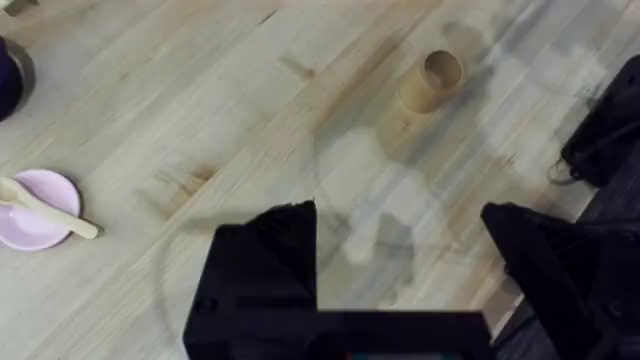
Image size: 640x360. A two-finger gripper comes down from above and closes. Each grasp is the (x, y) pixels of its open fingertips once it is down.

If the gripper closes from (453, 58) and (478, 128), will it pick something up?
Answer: No

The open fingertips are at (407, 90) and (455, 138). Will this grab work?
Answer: No

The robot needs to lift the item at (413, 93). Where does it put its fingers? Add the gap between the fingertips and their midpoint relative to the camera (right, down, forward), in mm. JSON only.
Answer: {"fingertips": [[407, 58], [452, 106]], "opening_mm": 77, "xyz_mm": [131, -117, 423]}

